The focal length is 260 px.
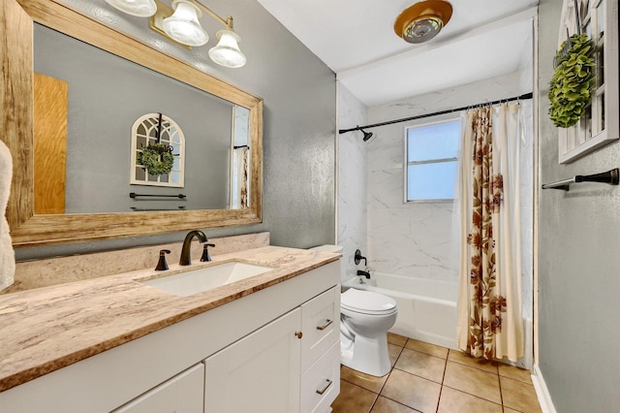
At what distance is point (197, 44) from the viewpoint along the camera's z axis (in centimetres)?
121

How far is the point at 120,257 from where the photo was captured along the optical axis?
100 centimetres

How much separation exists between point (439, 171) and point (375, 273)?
4.50 ft

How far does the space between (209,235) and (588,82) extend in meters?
1.65

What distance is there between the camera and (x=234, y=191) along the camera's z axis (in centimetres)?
150

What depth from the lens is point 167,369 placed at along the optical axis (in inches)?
24.6

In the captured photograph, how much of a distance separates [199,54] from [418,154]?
244 cm

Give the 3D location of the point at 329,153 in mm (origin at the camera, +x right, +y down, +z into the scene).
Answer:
(184, -489, 2387)

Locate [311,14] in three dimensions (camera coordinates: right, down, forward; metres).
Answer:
(0.01, -1.31, 1.75)

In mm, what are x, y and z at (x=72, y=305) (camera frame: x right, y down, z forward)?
(-626, 261, 678)

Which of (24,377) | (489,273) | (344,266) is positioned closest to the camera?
(24,377)

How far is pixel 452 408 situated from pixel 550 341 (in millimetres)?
659

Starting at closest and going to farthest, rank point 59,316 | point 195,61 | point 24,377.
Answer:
1. point 24,377
2. point 59,316
3. point 195,61

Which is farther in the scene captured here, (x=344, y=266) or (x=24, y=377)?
(x=344, y=266)

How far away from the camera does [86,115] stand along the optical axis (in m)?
0.95

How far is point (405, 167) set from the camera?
116 inches

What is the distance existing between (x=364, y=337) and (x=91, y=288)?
5.52 ft

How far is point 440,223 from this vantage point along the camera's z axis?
2754 millimetres

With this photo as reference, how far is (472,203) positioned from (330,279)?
1453 millimetres

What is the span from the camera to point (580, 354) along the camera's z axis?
3.31 feet

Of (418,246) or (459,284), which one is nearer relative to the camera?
(459,284)

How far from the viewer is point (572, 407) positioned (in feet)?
3.63

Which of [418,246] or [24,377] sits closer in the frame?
[24,377]
